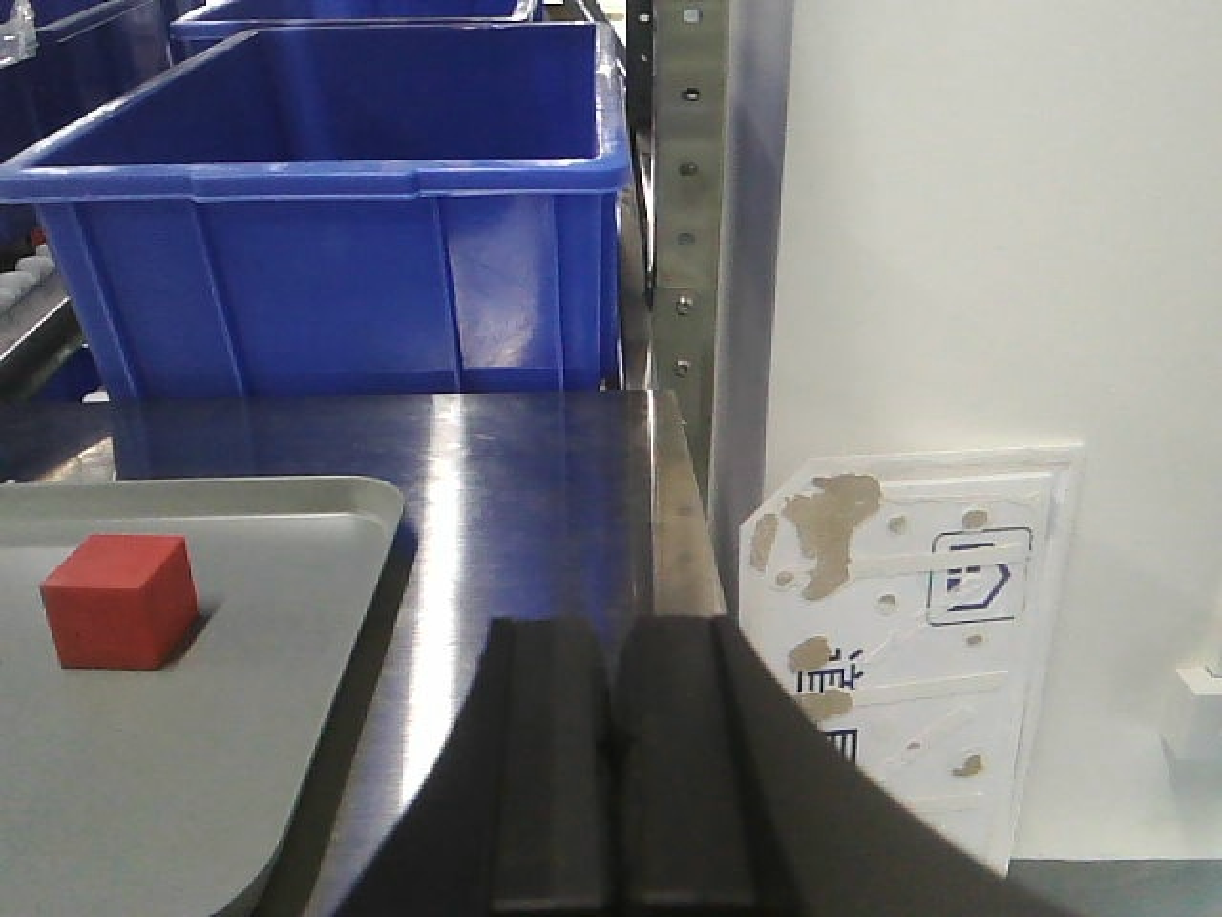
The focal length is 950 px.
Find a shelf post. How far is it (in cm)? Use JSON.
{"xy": [686, 213], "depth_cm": 68.2}
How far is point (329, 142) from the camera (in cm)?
92.4
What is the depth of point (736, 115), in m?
0.80
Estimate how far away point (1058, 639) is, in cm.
93.6
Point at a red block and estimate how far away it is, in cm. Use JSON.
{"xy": [121, 602], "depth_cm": 33.5}
